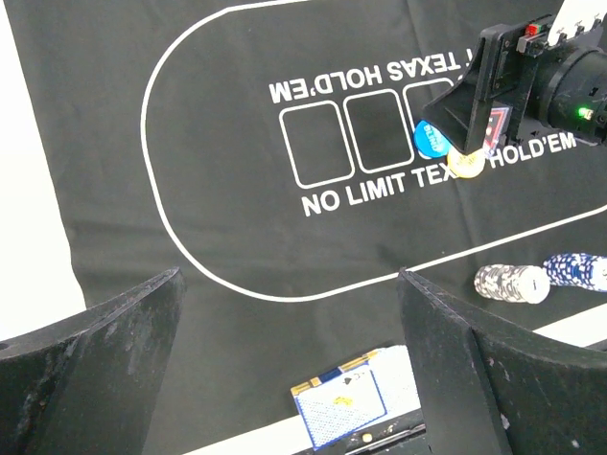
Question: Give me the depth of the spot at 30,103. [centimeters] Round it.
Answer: 38 centimeters

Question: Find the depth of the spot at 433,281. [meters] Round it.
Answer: 0.45 meters

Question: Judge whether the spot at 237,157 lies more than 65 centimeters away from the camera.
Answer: no

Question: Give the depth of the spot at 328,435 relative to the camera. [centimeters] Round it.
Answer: 40 centimeters

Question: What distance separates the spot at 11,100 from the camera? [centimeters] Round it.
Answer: 38 centimeters

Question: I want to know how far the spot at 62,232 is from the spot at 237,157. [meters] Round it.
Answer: 0.19 meters

